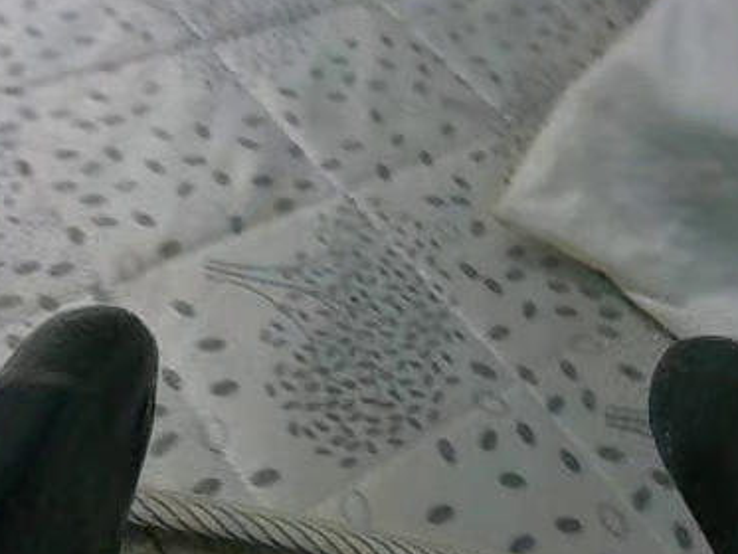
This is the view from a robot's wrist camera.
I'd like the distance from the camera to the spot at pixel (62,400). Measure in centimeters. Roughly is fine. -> Depth: 7 cm.
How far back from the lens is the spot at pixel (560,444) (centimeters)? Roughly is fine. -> The spot at pixel (560,444) sits about 27 cm away.
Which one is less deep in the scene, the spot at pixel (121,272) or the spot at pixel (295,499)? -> Closer: the spot at pixel (295,499)
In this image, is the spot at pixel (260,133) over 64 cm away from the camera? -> No
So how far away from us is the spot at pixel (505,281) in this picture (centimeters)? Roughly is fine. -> Around 31 cm.
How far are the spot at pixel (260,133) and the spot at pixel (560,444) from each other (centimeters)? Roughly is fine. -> Best guess: 17 cm.
